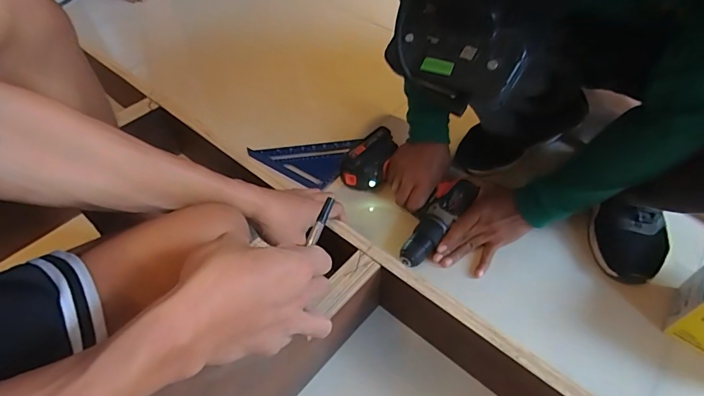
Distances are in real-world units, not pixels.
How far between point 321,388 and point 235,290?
349mm

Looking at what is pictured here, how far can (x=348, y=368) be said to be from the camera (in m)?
0.58

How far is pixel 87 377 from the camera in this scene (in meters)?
0.24

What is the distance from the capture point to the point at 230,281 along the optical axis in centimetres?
28.3

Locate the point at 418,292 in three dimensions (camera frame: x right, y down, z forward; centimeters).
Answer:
(8.3, 11.7, 53.0)

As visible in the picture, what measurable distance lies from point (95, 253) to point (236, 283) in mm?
161

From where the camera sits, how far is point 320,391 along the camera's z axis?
0.57 metres

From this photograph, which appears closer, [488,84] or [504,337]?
[488,84]

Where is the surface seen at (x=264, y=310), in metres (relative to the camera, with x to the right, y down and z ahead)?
(-0.063, 0.080, 0.304)

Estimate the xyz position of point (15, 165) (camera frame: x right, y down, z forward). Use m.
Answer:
(-0.245, -0.023, 0.311)

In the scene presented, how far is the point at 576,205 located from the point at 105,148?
59.6cm

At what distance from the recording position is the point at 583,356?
61.1 cm

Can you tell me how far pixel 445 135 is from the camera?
29.15 inches

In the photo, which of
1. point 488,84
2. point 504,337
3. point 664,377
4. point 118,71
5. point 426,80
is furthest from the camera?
point 118,71

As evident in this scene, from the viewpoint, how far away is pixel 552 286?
0.66 meters

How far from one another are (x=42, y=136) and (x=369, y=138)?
50.8 cm

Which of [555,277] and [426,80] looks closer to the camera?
[426,80]

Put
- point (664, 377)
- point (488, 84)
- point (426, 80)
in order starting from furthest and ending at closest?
point (664, 377) > point (426, 80) > point (488, 84)

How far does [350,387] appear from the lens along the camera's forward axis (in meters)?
0.57

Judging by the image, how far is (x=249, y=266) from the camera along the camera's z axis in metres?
0.29

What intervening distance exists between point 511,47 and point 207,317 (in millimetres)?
269

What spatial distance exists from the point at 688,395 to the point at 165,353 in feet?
2.13

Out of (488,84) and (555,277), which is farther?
(555,277)
